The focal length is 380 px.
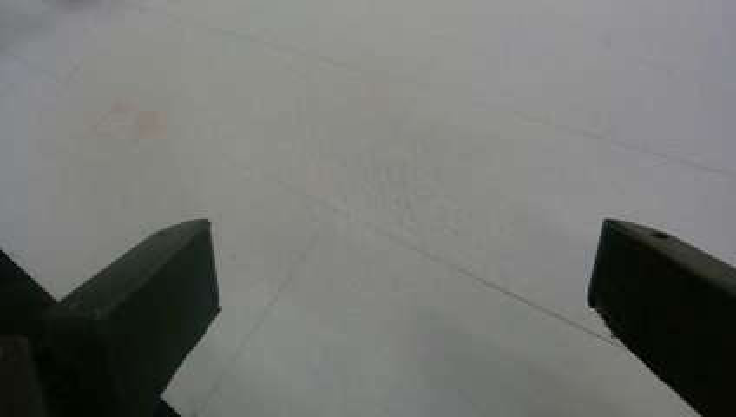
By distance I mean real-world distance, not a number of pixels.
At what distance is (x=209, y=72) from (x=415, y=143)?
0.533 feet

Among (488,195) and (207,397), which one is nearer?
(207,397)

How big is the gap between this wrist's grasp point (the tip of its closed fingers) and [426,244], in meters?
0.065

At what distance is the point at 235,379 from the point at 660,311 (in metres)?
0.152

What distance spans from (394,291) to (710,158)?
0.157 m

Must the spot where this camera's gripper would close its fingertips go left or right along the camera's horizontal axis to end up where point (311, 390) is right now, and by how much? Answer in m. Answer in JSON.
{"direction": "left", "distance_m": 0.031}

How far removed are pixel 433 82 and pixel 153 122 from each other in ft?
0.600

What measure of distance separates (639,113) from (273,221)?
7.65 inches

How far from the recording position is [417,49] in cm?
23.9

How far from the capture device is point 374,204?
0.189 metres

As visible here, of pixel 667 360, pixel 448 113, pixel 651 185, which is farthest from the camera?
pixel 448 113

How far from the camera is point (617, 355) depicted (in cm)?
14.0

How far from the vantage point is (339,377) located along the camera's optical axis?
153 millimetres

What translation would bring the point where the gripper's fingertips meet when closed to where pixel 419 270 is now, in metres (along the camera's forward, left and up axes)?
(0.057, -0.014, -0.021)

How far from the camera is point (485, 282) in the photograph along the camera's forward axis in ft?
0.530

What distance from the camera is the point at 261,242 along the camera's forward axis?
189mm

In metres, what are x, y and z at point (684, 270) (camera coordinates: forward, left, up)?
(0.065, -0.055, -0.011)

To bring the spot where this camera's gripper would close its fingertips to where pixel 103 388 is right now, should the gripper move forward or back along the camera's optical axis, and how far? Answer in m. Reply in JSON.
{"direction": "back", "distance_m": 0.056}

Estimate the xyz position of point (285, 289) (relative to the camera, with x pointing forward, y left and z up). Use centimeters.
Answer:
(17.5, 3.8, -3.8)

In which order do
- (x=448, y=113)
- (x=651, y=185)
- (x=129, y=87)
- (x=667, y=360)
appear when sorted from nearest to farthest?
(x=667, y=360)
(x=651, y=185)
(x=448, y=113)
(x=129, y=87)

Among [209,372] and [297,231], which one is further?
[297,231]

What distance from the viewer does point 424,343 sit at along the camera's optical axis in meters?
0.154

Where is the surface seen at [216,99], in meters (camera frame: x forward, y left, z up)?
(0.249, 0.100, 0.071)

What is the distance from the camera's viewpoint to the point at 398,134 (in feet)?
0.683

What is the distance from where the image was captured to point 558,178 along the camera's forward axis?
0.589 ft

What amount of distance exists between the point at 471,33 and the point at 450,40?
0.014 m

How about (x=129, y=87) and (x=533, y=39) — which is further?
(x=129, y=87)
